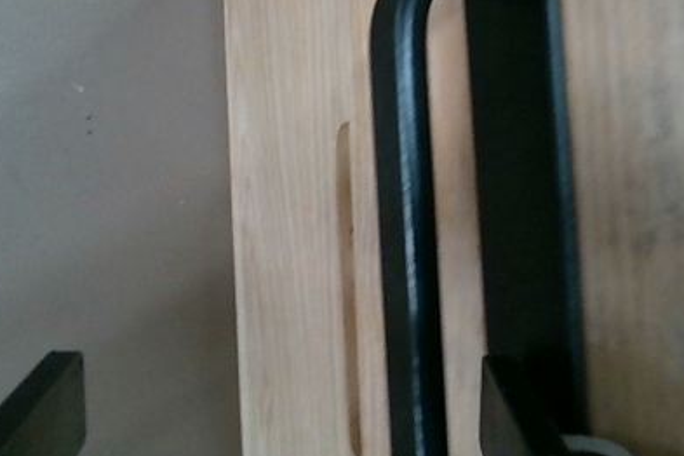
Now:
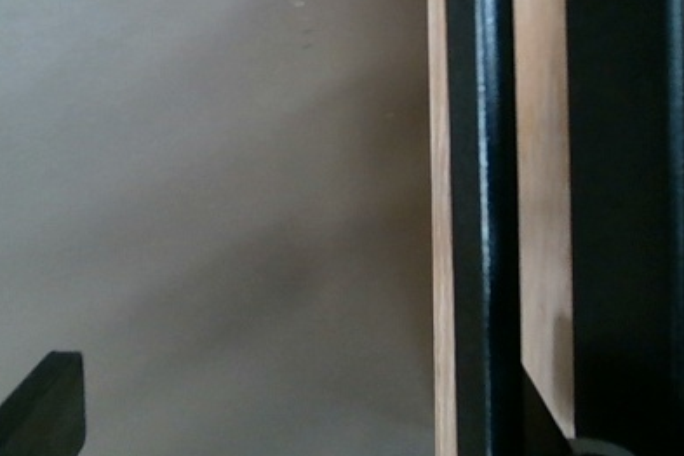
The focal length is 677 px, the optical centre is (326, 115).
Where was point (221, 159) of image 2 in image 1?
out of view
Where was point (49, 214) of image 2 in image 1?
out of view
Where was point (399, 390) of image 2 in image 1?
out of view
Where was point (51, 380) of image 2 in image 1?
on the gripper
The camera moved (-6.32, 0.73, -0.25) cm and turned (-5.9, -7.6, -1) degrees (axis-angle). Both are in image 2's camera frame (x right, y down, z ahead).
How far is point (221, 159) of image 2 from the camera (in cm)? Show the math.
Match in image 1: out of view, so can't triangulate
Estimated depth ≈ 34.2 cm
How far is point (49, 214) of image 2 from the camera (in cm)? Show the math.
Match in image 1: out of view, so can't triangulate
Estimated depth ≈ 31.9 cm
